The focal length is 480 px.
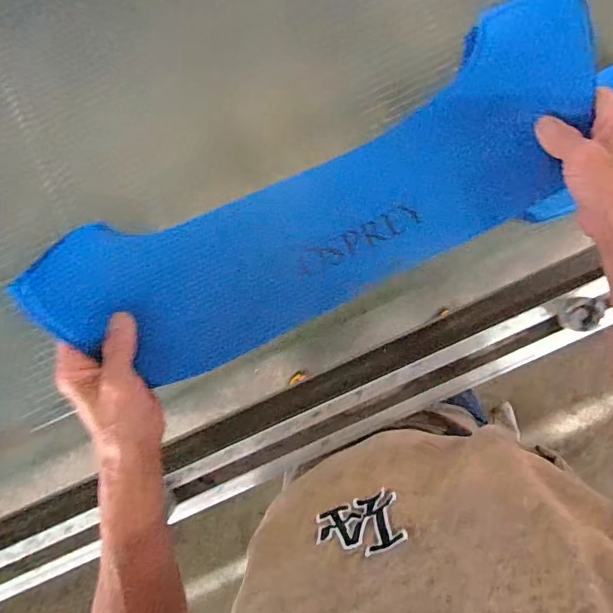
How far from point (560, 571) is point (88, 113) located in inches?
24.08

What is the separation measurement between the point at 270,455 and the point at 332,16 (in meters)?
0.502

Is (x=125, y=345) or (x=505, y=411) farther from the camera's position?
(x=505, y=411)

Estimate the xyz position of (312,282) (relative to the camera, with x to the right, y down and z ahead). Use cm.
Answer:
(0.5, -2.2, 44.2)

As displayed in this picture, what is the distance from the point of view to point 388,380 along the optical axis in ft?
1.725

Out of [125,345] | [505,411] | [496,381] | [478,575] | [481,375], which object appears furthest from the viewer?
[496,381]

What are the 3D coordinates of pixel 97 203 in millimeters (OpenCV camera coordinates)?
(-250, -123, 577)

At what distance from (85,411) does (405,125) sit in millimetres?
354

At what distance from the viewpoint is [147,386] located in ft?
1.256

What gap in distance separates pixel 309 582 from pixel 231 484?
265mm

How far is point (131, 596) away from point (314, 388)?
0.889 ft

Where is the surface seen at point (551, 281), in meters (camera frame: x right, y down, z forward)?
(0.269, -0.028, 0.526)

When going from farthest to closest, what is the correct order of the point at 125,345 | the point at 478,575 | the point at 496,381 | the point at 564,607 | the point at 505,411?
the point at 496,381, the point at 505,411, the point at 125,345, the point at 478,575, the point at 564,607

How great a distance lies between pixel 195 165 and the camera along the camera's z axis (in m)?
0.579

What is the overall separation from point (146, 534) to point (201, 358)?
0.480ft

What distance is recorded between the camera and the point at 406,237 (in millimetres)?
441

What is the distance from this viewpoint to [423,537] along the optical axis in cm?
27.0

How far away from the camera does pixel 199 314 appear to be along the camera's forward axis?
1.362 ft

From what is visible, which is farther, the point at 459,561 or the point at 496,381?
the point at 496,381

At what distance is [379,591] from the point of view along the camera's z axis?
0.247 meters

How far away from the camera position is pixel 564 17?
36.0 cm

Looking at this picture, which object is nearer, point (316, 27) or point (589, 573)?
point (589, 573)

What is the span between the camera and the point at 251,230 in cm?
42.9
